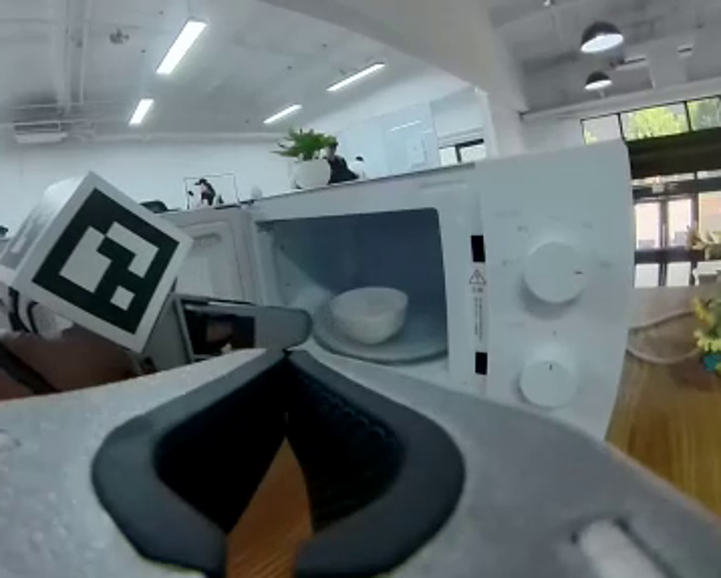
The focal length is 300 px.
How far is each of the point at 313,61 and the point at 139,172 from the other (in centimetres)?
359.6

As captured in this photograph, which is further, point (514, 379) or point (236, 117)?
point (236, 117)

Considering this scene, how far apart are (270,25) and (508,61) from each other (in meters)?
3.86

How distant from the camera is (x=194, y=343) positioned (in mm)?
156

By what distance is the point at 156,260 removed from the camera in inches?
4.92

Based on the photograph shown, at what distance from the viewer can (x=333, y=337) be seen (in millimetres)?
421

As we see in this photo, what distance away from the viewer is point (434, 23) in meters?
2.19

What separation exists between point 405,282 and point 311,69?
5005 millimetres

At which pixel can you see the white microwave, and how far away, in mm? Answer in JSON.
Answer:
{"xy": [550, 280], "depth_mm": 180}

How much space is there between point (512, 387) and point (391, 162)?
523.2 cm

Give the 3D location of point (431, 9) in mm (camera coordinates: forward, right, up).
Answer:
(2146, 834, 2568)

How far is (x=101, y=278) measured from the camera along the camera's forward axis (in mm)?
104

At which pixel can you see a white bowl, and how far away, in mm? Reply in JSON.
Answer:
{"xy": [369, 313], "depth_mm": 411}

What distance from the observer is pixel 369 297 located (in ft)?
1.44

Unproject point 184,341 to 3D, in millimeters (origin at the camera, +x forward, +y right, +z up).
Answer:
(142, -87, -31)

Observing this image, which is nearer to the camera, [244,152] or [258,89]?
[258,89]

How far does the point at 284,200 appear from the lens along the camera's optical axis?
36.4cm

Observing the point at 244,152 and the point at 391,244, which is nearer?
the point at 391,244

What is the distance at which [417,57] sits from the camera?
234.3 cm
